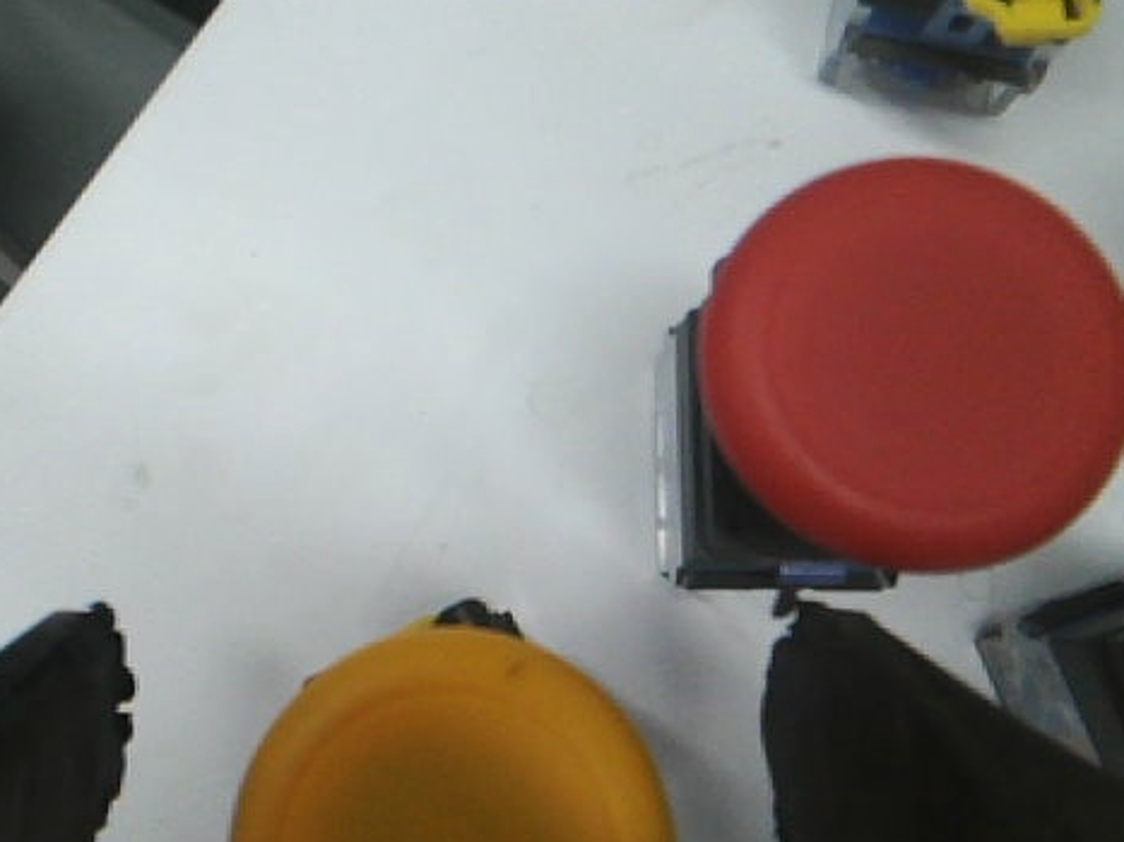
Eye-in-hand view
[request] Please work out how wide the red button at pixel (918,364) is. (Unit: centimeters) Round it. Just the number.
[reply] 4
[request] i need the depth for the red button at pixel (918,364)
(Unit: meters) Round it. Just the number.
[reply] 0.10
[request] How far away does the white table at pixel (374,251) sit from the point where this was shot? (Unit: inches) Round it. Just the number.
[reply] 7
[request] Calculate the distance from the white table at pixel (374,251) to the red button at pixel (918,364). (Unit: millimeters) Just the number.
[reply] 102
